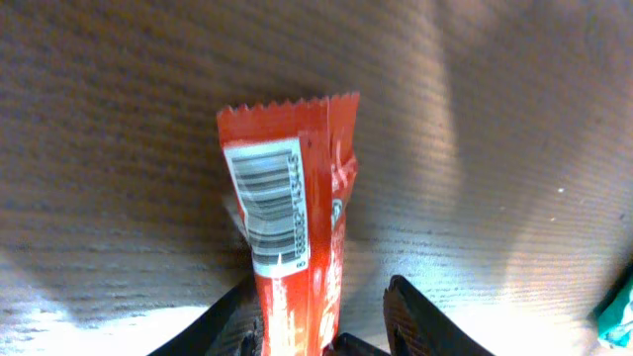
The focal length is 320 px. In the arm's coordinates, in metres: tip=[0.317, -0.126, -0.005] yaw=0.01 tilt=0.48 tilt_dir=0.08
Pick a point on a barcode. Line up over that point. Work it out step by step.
Barcode: pixel (264, 164)
Going straight down, the gripper lands at: (315, 291)
Offset right in the picture ≈ -0.015 m
Offset up in the picture ≈ 0.045 m
Picture right, in the arm's axes = (cos(yaw), sin(yaw)) = (cos(0.01), sin(0.01)) = (1.000, 0.010)
Picture up, in the arm's axes = (-sin(yaw), cos(yaw)) = (-0.010, 1.000)
Move = offset right · picture right + offset up · picture up = -0.015 · (1.000, 0.010) + 0.045 · (-0.010, 1.000) = (-0.015, 0.045) m
Goal = tip + move = (0.317, -0.126) + (-0.015, 0.045) = (0.302, -0.081) m
Distance to move = √((-0.015)² + 0.045²) = 0.047 m
Lined up already (within 0.02 m)? 0.047 ≥ 0.02, so no
